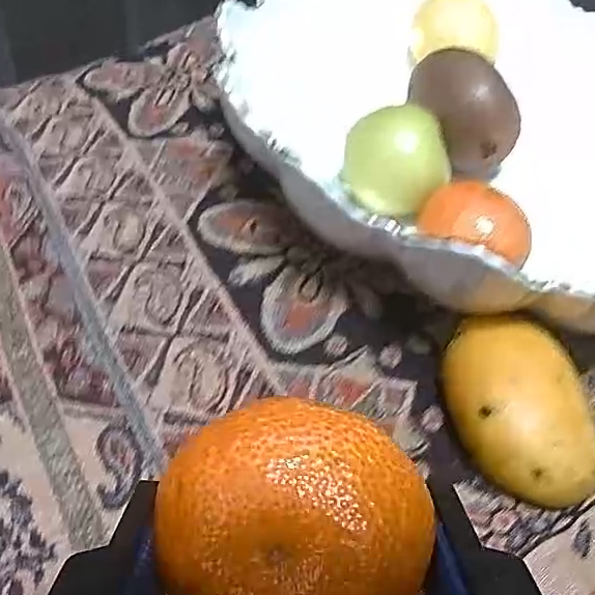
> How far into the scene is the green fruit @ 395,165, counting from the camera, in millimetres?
roughly 250 millimetres
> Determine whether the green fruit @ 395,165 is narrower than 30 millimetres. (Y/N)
N
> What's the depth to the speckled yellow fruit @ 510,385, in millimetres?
roughly 202 millimetres
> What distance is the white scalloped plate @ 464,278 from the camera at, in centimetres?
roughly 19.5 centimetres
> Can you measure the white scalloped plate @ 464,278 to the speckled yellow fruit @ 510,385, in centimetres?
roughly 3.9 centimetres
